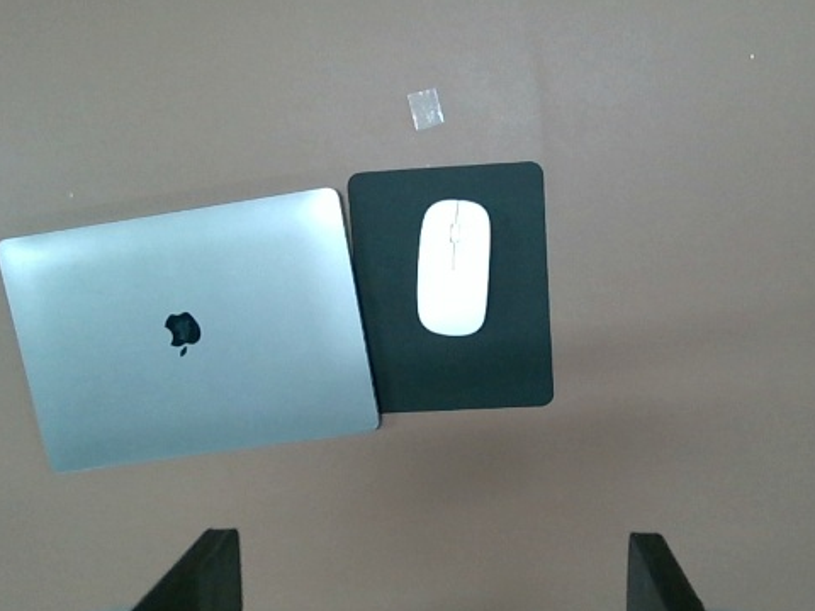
- What horizontal-and-vertical displacement aligns the gripper with the small pale scrap? Give it in cm. Roughly is fine.
= left 3 / up 19
- What vertical jog, in the end effector's frame, puts the fingertips in line with the white mouse? Give it in cm. Roughly is fine.
= up 8
- With 30 centimetres more along my pointing direction, would I still be short of the white mouse? (Y/N)
= Y
- Going 20 centimetres along the direction the fingers point: short of the small pale scrap still? (Y/N)
= Y
